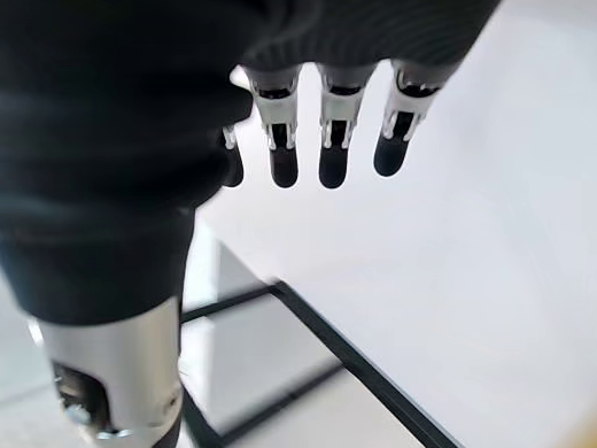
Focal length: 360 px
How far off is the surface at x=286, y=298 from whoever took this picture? 740 mm
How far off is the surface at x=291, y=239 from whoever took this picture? 723 mm
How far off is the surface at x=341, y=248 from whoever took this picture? 621 mm
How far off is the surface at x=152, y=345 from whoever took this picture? 57 mm
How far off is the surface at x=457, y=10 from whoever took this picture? 79 mm
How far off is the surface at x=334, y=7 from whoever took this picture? 71 mm
